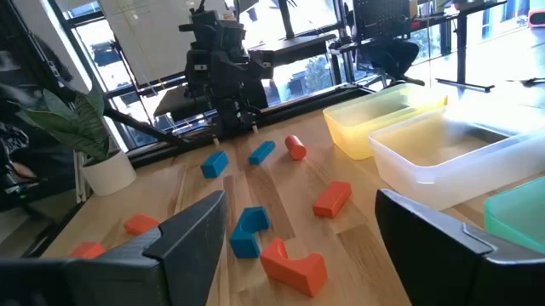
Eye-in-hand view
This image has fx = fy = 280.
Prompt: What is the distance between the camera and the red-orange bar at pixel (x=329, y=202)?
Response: Around 36.1 centimeters.

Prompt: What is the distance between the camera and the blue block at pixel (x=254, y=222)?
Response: Around 36.4 centimeters.

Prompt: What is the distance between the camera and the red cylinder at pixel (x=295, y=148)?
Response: Around 52.0 centimeters.

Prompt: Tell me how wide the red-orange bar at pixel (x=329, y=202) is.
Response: Just about 3.3 centimeters.

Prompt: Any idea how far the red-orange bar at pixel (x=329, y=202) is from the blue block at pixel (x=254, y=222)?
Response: Roughly 10.2 centimeters.

